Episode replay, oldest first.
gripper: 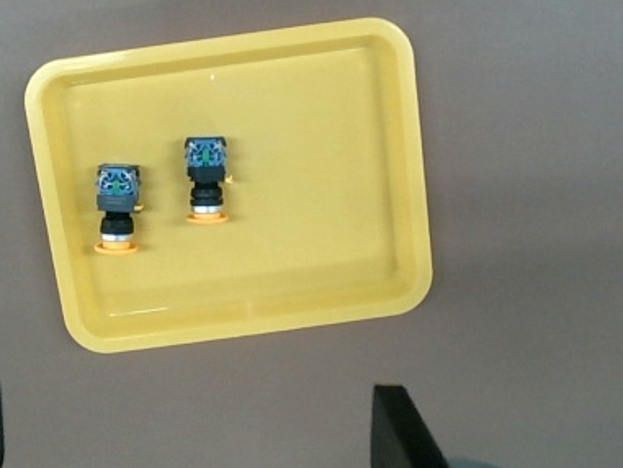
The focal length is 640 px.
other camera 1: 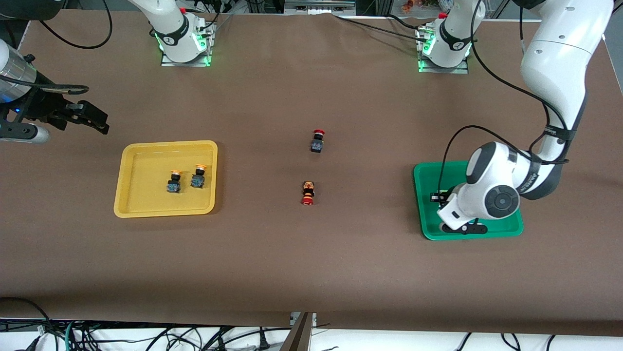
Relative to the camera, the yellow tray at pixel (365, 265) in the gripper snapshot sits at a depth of 59 cm.
